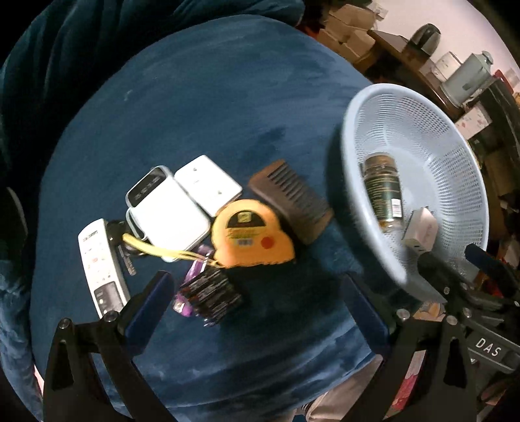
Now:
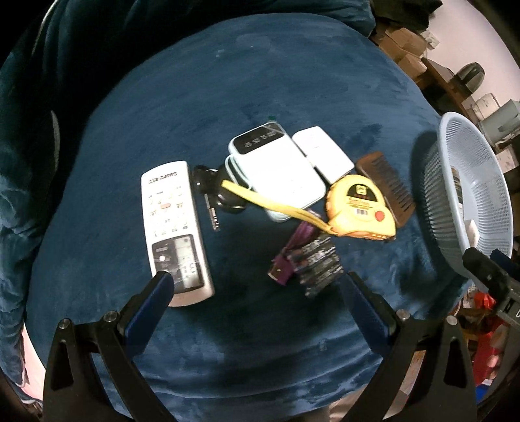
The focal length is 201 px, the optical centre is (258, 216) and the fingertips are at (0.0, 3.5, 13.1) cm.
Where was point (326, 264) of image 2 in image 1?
[218, 296]
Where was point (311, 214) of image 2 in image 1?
[194, 252]
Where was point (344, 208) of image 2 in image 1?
[224, 242]
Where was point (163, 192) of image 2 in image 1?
[92, 249]
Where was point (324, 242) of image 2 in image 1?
[212, 276]
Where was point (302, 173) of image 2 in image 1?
[184, 212]
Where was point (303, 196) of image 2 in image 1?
[188, 235]
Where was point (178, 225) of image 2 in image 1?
[105, 274]
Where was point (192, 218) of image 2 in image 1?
[112, 268]
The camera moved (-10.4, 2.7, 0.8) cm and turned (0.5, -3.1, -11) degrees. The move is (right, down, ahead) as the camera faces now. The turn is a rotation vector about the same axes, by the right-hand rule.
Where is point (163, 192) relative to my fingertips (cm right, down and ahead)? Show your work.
Same point in image 1: (92, 249)
Lens distortion: too large to triangulate
Depth by eye: about 18.2 cm
Right of the camera: about -9.4 cm
Down from the camera: about -2.4 cm
From the fingertips = (right, down, depth) - fingertips = (-9.4, -2.4, 18.2) - (0.0, 3.5, 13.1) = (-9.4, -5.9, 5.1) cm
Between the fingers? no
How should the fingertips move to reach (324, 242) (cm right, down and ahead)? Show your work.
Same point in image 1: (212, 276)
Lens distortion: small
Without the rotation = (212, 276) rotated by (-0.5, 3.1, 11) degrees = (213, 268)
Shift in x = 213 - 324 = -111 px
Pixels from centre = 213 - 258 = -45 px
Depth = (focal length * move right - pixels from centre * move ahead) / shift = (201 * (-10.4) - (-45) * 0.8) / (-111) = (-2090.4 - (-36)) / (-111) = -2054.4 / (-111) = 18.5 cm
Right of the camera: about 6.3 cm
Down from the camera: about 2.4 cm
From the fingertips = (right, down, depth) - fingertips = (6.3, 2.4, 18.5) - (0.0, 3.5, 13.1) = (6.3, -1.1, 5.4) cm
Between the fingers? no
